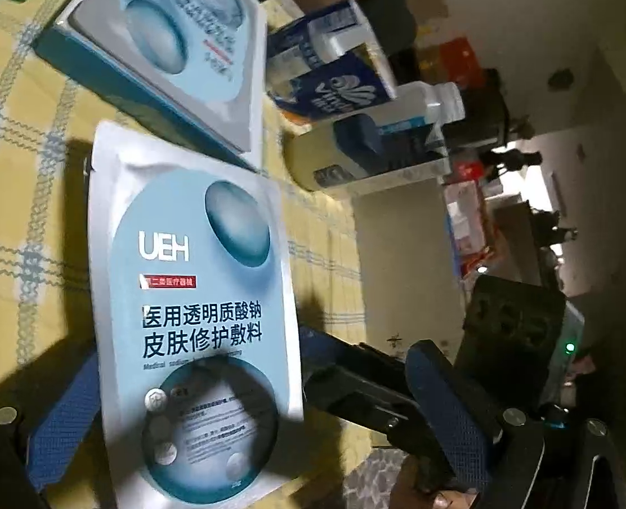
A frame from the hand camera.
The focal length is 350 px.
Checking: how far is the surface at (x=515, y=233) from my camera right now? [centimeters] approximately 209.4 centimeters
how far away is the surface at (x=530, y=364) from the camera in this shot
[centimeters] approximately 15.5 centimeters
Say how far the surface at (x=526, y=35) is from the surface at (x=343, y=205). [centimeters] approximately 271.2 centimeters
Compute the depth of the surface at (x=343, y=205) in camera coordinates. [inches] approximately 15.6 inches
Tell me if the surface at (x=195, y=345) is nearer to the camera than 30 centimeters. yes
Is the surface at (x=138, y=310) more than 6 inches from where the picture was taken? no
